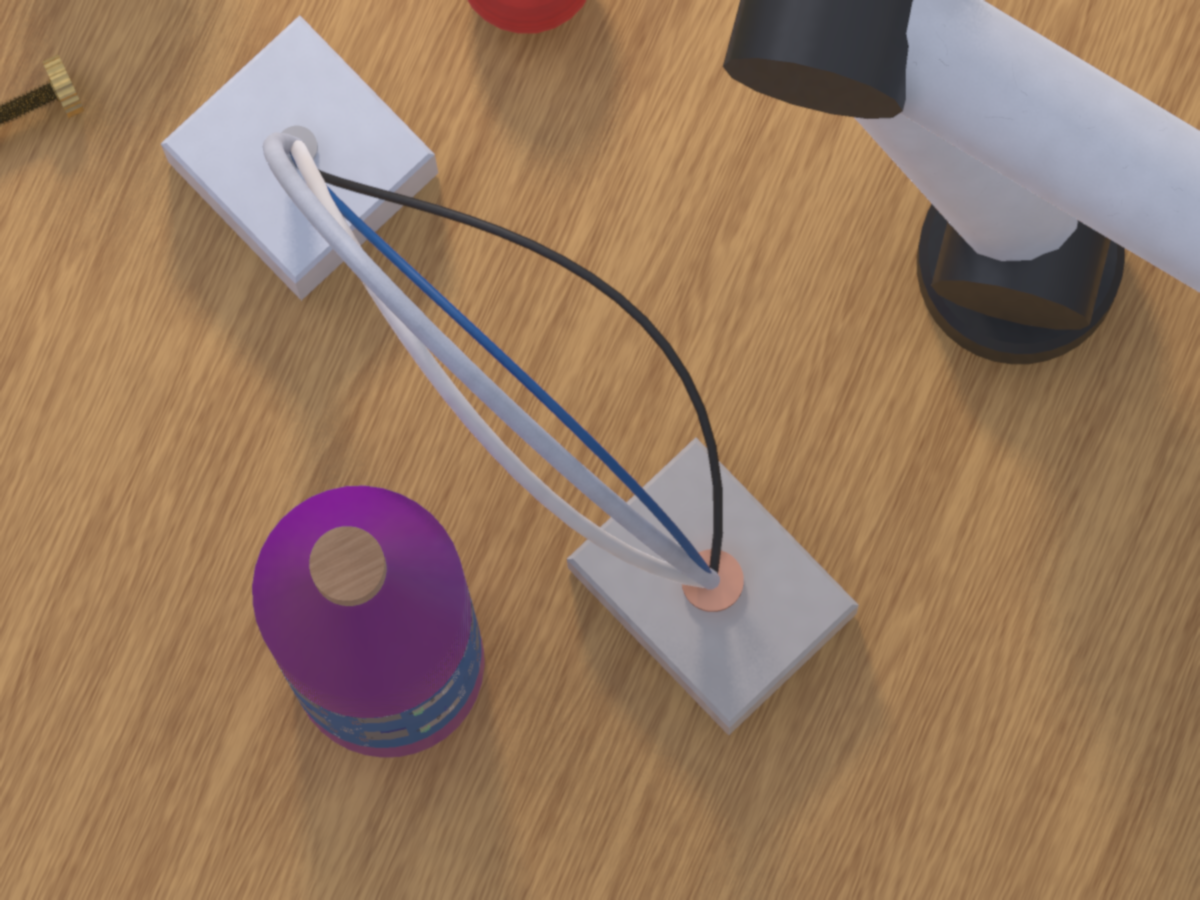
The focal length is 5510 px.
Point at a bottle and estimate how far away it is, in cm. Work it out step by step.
Pixel: (370, 620)
Edges: (275, 660), (466, 584)
Size in the image = sqrt((466 - 275)**2 + (660 - 584)**2) = 206 px
Real size ~ 8.4 cm
Depth = focal length * real size / size in the image = 5510 * 8.4 / 206 = 224.7 cm
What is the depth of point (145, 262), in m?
2.537
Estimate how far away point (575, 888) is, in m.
2.487
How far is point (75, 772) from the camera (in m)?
2.499
